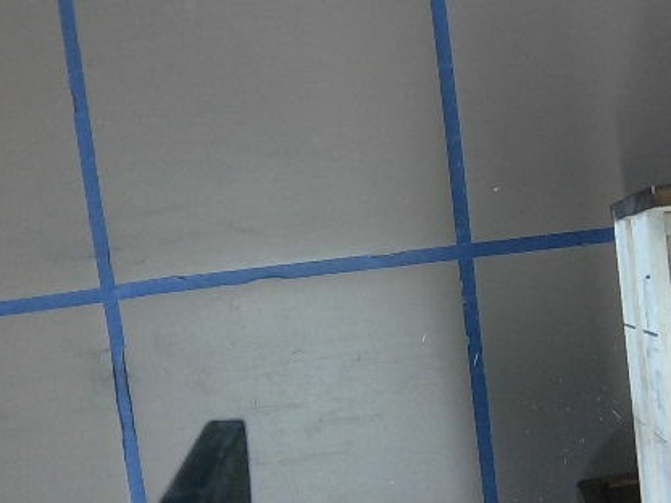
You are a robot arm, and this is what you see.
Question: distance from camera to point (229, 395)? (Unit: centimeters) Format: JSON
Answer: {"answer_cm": 52.0}

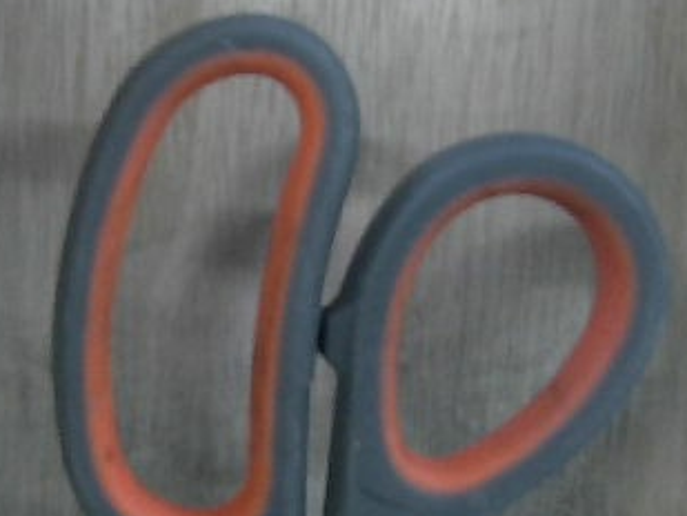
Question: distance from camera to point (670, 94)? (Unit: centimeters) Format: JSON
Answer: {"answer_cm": 17.6}

